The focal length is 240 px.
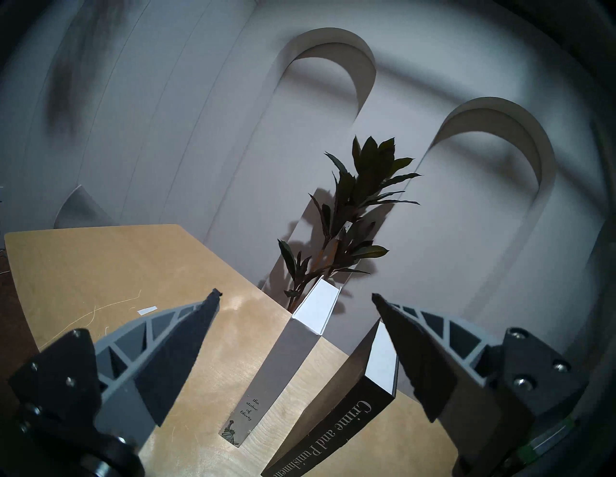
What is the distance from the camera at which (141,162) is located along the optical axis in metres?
1.631

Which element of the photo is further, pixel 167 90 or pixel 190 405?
pixel 167 90

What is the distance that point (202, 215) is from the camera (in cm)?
198.1

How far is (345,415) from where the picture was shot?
0.235m

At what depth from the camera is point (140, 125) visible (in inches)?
57.67

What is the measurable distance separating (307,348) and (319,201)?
4.556 feet

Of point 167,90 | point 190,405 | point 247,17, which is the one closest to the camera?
point 190,405

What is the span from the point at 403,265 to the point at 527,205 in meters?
0.920

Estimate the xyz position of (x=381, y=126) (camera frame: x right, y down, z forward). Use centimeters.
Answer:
(49.7, -69.8, 141.4)

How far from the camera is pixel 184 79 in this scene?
1543mm

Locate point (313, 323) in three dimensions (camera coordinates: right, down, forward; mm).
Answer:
(14, 102, 271)

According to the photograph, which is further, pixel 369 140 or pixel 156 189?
pixel 156 189

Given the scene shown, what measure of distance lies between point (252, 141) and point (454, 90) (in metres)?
1.516

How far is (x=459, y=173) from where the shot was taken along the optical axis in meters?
1.445

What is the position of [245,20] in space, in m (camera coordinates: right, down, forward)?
(-0.459, -1.752, 1.606)

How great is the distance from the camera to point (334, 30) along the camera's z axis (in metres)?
1.476

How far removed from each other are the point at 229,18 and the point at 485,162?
2.127 metres

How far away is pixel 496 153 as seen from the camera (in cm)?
134.6

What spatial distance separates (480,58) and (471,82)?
206 millimetres

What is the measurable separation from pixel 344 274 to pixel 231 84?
1.701m

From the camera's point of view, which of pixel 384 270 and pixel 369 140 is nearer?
pixel 369 140

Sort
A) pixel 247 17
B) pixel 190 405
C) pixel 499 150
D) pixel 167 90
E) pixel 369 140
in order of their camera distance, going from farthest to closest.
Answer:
pixel 247 17 → pixel 167 90 → pixel 499 150 → pixel 369 140 → pixel 190 405

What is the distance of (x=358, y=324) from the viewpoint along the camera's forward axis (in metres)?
1.748
